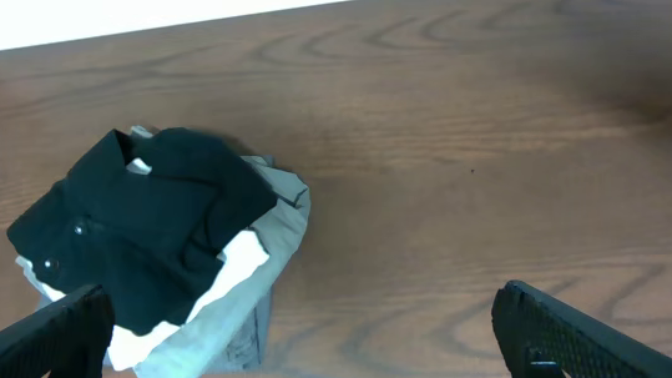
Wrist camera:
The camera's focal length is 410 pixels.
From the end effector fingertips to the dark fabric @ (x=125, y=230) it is thirty-five centimetres.
